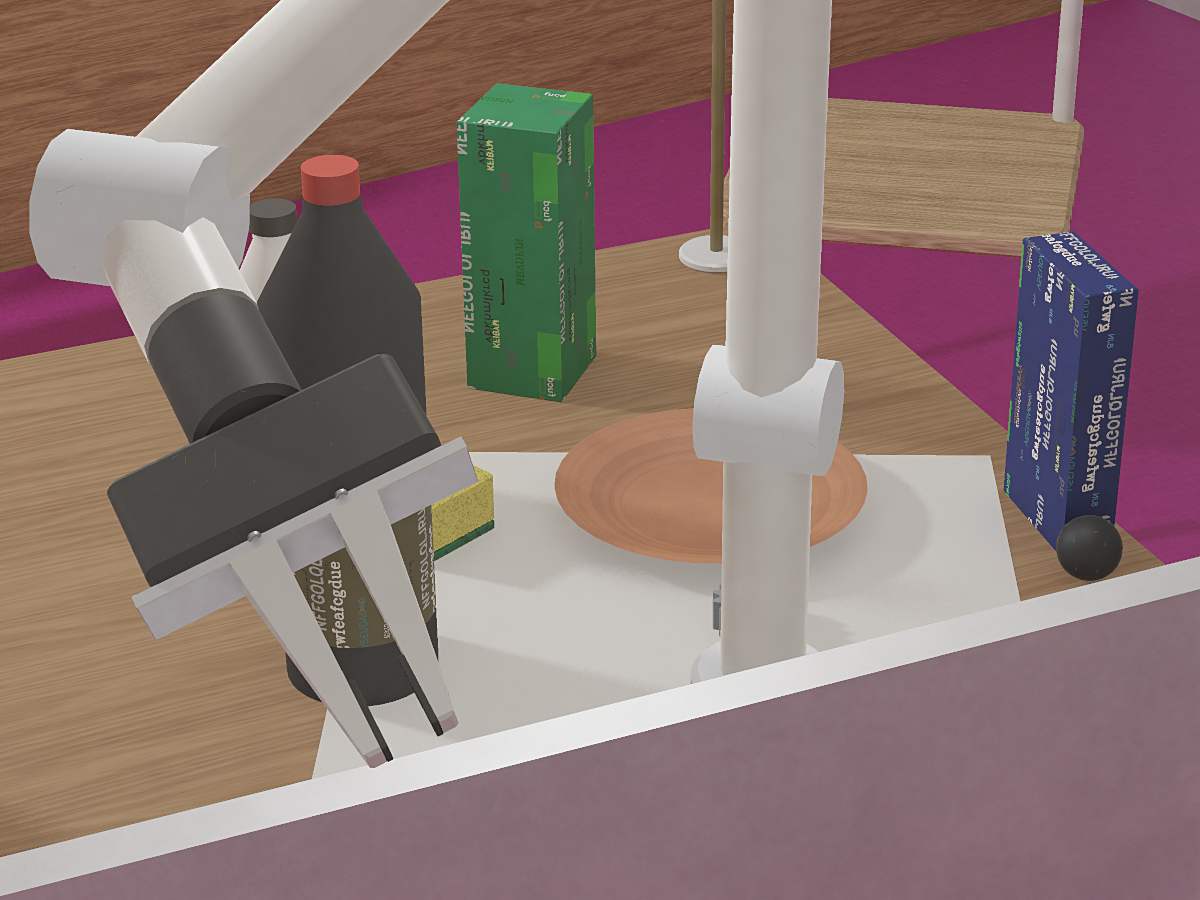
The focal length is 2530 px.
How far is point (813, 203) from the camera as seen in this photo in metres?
1.251

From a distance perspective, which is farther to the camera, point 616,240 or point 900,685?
point 616,240

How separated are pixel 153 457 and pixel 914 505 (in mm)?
504

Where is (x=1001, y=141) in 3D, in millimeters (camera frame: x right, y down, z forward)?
(527, -405, 3328)

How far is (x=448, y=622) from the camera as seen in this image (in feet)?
4.946

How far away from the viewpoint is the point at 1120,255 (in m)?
4.106

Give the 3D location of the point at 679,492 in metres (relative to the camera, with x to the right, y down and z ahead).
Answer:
(0.051, 0.027, 1.632)

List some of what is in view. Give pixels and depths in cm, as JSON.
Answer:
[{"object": "ball", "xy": [1089, 548], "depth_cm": 151.7}]

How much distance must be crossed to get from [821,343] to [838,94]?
9.818ft

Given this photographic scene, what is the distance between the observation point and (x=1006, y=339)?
12.618ft

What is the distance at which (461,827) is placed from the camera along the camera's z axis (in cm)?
88.0

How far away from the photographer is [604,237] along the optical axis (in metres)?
4.189

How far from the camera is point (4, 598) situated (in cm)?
153.7

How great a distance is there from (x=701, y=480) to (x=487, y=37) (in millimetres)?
2876

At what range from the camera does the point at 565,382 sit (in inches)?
68.89

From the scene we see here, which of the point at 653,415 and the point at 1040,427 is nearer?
the point at 1040,427

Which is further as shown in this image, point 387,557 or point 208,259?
point 208,259

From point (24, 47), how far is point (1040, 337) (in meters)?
2.736
